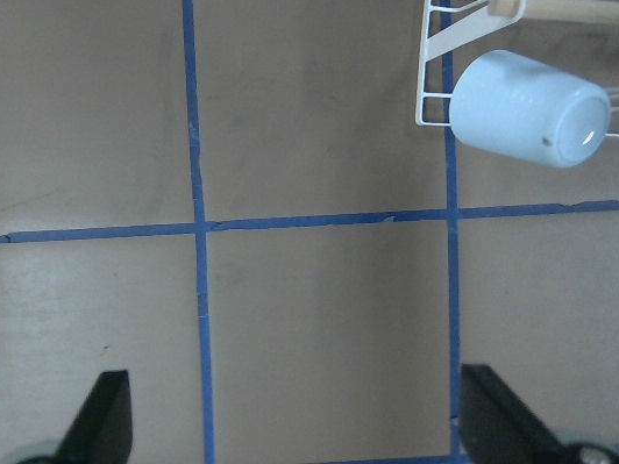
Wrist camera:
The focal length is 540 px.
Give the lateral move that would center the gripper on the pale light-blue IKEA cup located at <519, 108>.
right 16.7 cm

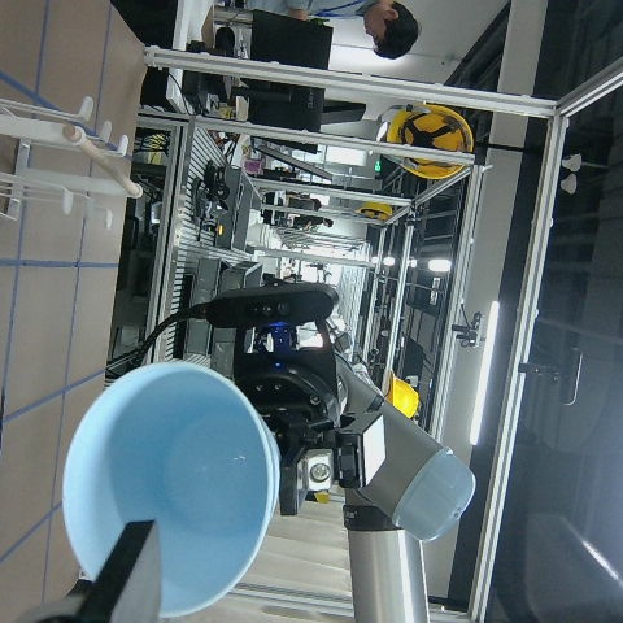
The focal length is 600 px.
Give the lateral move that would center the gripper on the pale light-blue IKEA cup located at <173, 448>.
left 5.9 cm

